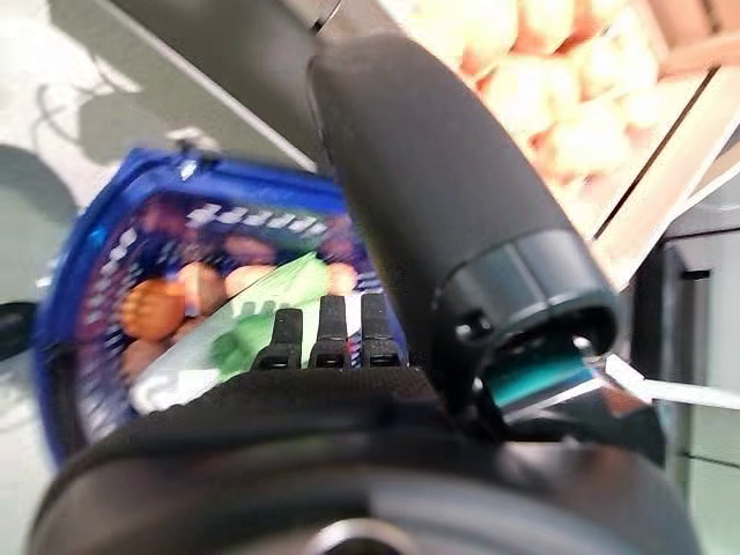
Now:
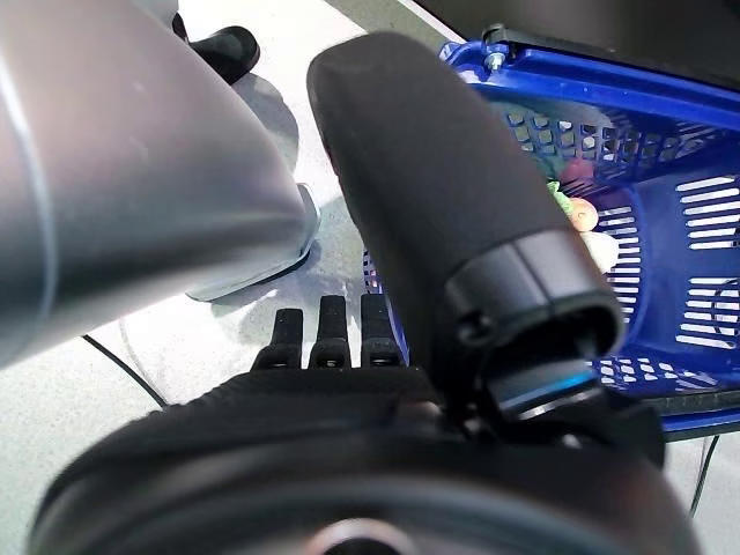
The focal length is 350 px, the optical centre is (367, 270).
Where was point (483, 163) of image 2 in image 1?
on the gripper
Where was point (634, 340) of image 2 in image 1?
hidden
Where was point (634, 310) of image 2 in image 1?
hidden
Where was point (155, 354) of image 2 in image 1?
out of view
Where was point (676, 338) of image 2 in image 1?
hidden
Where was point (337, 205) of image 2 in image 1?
hidden
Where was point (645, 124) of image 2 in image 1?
hidden
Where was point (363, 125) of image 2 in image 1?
on the gripper
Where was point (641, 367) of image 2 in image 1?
hidden
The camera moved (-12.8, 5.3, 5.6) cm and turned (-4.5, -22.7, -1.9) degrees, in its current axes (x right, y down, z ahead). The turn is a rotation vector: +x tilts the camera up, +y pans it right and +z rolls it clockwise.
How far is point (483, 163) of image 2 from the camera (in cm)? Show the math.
In image 1: it moves with the camera, so can't triangulate
Estimated depth ≈ 6.2 cm
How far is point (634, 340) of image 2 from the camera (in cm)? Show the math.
In image 1: hidden, so can't triangulate
Estimated depth ≈ 48.3 cm
